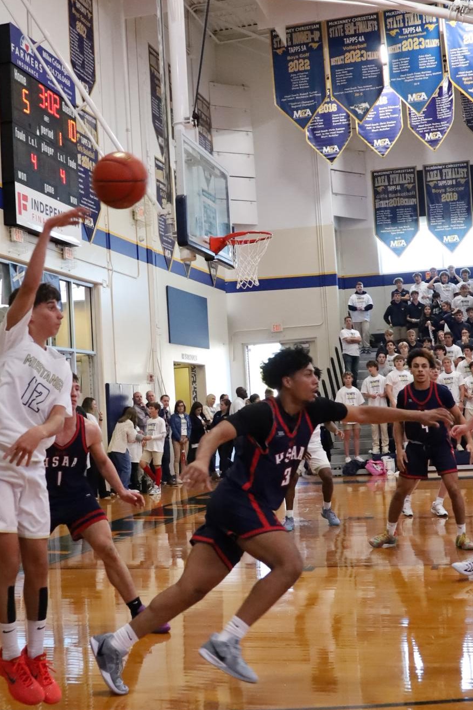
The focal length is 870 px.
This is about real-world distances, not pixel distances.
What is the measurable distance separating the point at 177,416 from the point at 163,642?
37.1 feet

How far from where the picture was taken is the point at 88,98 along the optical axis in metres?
12.4

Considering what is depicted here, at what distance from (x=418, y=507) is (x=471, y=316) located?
9045 mm

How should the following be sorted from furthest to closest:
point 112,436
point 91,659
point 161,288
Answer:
point 161,288, point 112,436, point 91,659

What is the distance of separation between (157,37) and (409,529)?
44.3ft

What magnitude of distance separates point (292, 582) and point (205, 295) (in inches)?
681

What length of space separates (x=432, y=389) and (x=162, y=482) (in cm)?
938

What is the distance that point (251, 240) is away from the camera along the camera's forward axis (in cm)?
1392

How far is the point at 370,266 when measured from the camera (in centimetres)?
2374

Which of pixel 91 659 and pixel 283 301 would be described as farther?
pixel 283 301

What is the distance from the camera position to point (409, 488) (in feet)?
24.2

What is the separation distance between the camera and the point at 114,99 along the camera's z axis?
15871 millimetres

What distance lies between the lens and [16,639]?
11.7ft

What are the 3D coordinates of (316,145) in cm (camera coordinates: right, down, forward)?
(148, -386, 1597)

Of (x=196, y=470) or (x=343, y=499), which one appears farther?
(x=343, y=499)

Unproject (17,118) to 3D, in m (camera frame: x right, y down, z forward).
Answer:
(-3.07, -3.32, 11.96)

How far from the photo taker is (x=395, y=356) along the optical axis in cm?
1607

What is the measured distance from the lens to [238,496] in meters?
3.80

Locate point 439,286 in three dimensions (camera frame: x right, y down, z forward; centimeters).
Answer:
(487, -166, 2106)

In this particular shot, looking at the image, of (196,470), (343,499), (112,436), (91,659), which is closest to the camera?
(196,470)

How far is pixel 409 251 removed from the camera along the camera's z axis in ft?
78.6

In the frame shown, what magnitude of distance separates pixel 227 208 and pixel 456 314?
7760mm

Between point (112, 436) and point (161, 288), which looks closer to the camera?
point (112, 436)
